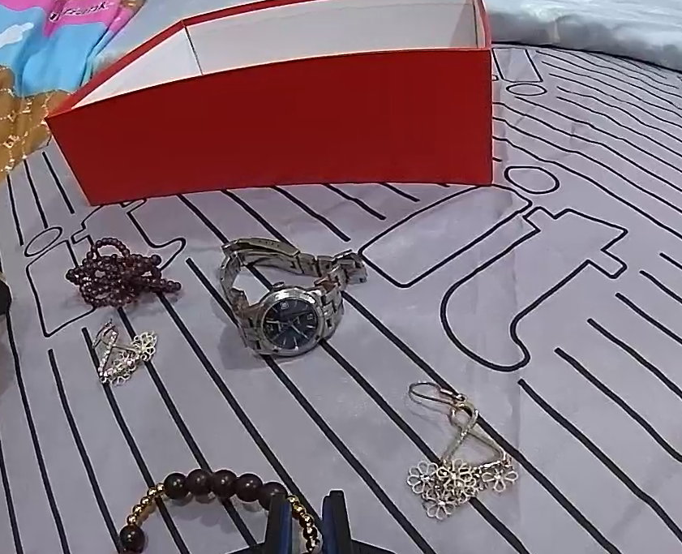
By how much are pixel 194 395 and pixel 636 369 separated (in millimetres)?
148

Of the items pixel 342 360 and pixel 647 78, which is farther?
pixel 647 78

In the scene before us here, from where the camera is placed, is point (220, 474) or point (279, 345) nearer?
point (220, 474)

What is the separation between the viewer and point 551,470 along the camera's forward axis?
0.405 feet

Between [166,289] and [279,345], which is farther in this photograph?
[166,289]

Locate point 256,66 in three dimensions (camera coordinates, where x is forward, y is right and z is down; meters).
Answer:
(0.200, -0.034, -0.091)

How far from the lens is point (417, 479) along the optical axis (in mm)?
129

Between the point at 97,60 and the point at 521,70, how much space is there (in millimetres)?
423

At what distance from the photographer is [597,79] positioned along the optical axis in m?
0.307

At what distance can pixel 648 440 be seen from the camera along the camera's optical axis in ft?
0.404

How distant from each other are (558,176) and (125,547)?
232mm

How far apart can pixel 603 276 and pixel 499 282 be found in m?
0.042

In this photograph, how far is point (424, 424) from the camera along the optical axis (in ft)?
0.463

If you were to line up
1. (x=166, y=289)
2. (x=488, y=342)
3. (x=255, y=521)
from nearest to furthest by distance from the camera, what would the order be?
(x=255, y=521) < (x=488, y=342) < (x=166, y=289)

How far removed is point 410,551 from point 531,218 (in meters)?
0.143

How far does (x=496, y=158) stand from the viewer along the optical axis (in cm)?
23.8

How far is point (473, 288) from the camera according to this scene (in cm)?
17.7

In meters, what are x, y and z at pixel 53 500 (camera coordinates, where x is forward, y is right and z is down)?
(0.138, -0.098, 0.072)

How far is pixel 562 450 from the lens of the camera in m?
0.127

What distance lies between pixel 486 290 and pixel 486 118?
7.6 centimetres

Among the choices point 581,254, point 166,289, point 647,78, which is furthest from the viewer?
point 647,78

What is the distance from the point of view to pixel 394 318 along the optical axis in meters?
0.173

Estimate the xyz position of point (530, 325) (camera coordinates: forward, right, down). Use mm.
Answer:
(161, 64, 14)
